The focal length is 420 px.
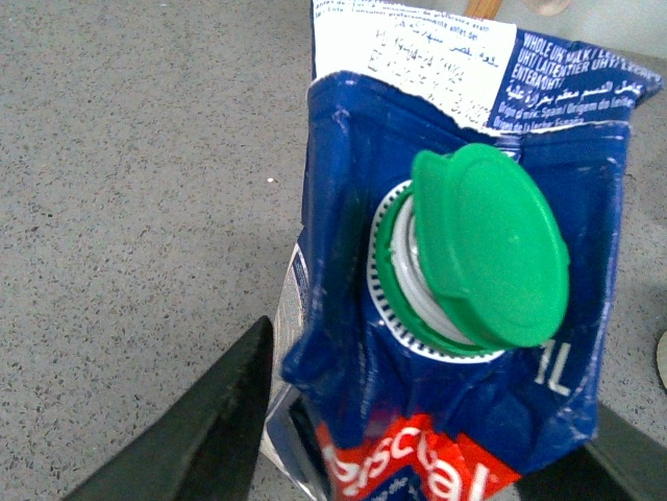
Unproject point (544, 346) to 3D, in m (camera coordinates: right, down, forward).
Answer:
(0.035, 0.015, 0.068)

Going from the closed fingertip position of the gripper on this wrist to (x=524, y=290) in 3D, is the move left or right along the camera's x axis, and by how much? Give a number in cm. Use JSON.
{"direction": "right", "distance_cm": 1.7}

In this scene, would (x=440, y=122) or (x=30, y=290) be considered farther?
(x=30, y=290)

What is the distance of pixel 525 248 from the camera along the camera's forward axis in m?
0.061

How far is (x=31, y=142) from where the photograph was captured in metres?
0.285

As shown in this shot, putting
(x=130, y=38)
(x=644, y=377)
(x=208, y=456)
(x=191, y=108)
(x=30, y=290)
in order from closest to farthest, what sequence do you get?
(x=208, y=456)
(x=30, y=290)
(x=644, y=377)
(x=191, y=108)
(x=130, y=38)

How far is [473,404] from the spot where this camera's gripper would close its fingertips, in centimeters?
3.5

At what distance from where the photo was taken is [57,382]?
0.715ft

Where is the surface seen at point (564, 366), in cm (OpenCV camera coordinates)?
(3.8, 1.8, 6.7)

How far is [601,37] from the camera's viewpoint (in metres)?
0.460

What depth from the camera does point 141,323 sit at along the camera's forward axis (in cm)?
24.0

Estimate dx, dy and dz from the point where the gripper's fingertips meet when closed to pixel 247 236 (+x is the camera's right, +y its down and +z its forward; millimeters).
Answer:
(-67, -32, 176)

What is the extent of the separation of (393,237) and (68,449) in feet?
0.728

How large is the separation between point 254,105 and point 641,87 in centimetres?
30.1

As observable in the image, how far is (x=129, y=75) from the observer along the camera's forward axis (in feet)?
1.078

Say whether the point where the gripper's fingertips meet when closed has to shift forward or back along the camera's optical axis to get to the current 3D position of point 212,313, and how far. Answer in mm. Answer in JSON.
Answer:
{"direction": "forward", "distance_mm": 148}

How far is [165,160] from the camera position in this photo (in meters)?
0.296

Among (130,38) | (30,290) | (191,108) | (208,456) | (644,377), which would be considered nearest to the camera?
(208,456)

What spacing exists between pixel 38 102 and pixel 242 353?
322mm

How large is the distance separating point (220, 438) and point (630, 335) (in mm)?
324

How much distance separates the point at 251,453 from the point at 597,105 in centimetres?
9.5

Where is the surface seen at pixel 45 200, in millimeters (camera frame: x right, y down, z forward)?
(-186, -36, 266)

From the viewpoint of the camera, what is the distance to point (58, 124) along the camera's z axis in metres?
0.295

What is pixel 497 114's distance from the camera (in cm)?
8.1

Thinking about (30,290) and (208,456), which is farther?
(30,290)

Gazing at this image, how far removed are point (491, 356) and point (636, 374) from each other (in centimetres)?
28.7

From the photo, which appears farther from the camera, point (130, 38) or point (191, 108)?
point (130, 38)
